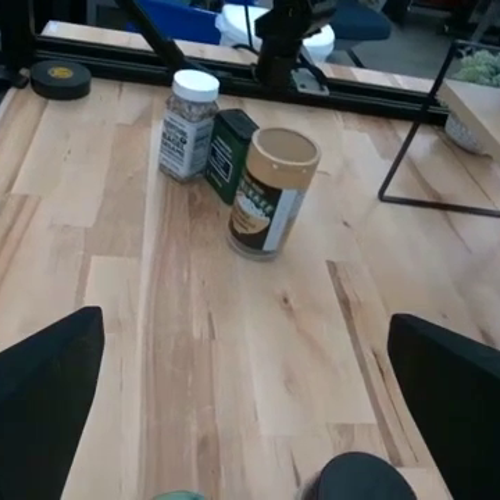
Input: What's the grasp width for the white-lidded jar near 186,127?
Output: 4.9 cm.
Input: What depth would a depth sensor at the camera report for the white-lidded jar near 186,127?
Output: 44.6 cm.
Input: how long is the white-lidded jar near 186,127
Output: 11.1 cm.
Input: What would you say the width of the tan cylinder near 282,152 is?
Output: 5.4 cm.
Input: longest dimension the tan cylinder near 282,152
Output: 11.7 cm.
